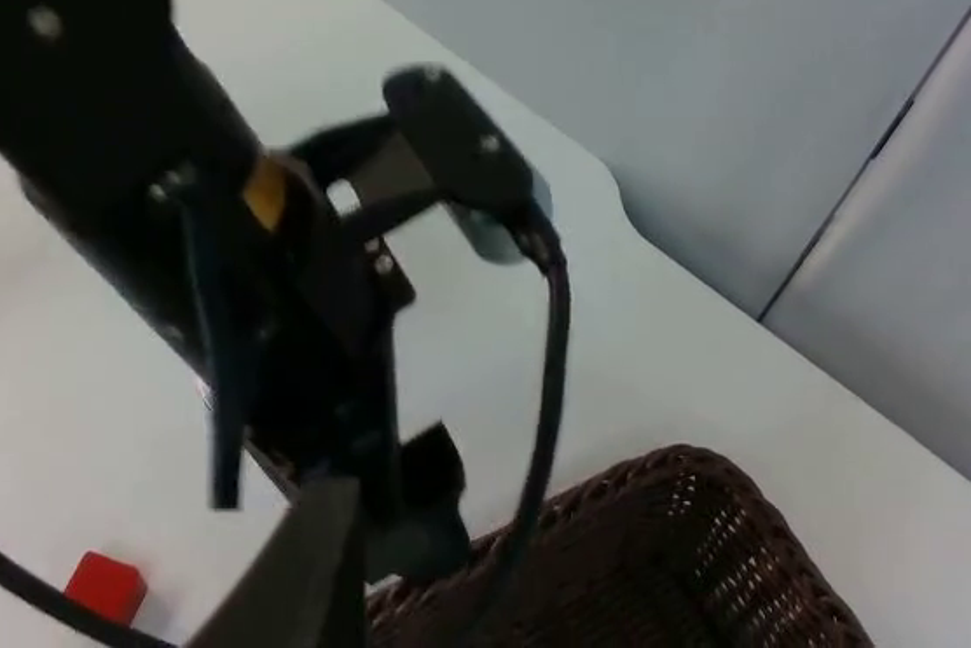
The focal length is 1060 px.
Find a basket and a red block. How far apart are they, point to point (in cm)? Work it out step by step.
Basket: at (666, 551), depth ~ 55.8 cm
Red block: at (107, 585), depth ~ 51.6 cm
Offset in the image plane ~ 27.9 cm
Depth offset = 55.8 - 51.6 = 4.2 cm
Total distance = sqrt(offset in the image plane**2 + depth offset**2) = sqrt(27.9**2 + 4.2**2) = 28.2 cm
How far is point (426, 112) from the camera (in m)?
0.329
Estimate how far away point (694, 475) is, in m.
0.526
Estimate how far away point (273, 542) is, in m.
0.099
